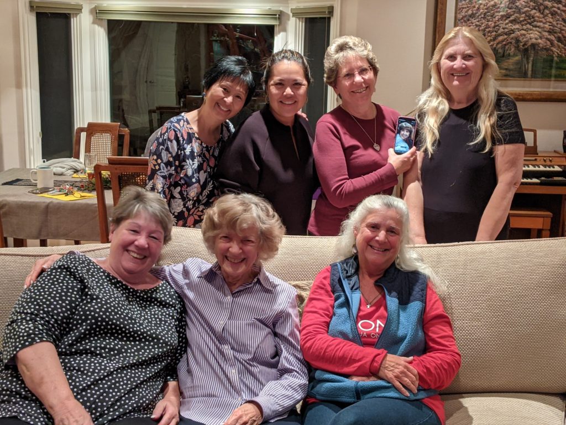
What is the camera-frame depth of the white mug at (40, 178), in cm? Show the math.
Opposite edges: (29, 177), (54, 177)
Actual size across the view ≈ 14.8 cm
Size in the image = 54 - 29 = 25 px
Focal length ≈ 580 px
Depth = focal length · actual size / size in the image = 580 · 14.8 / 25 = 343.4 cm
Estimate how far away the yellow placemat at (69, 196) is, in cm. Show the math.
Opposite edges: (40, 196), (92, 193)
Actual size across the view ≈ 30.4 cm
Size in the image = √((92 - 40)² + (196 - 193)²) = 52 px
Depth = focal length · actual size / size in the image = 580 · 30.4 / 52 = 339.1 cm
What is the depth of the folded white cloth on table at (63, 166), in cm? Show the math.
Opposite edges: (37, 166), (84, 164)
Actual size across the view ≈ 34.6 cm
Size in the image = √((84 - 37)² + (166 - 164)²) = 47 px
Depth = focal length · actual size / size in the image = 580 · 34.6 / 47 = 427.0 cm
